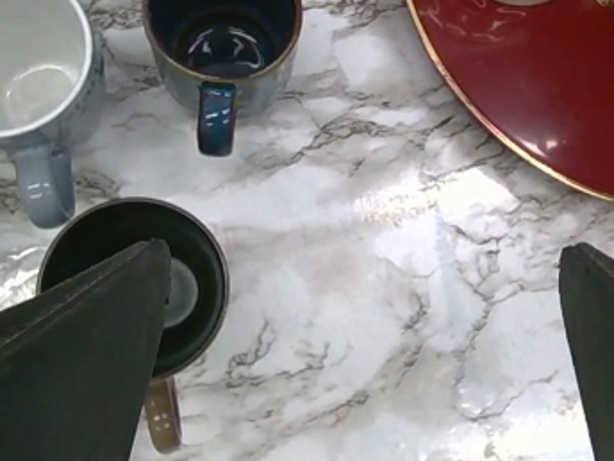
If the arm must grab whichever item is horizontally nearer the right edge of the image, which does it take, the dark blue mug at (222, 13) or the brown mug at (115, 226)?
the dark blue mug
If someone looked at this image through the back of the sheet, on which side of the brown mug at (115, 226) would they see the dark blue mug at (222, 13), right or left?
left
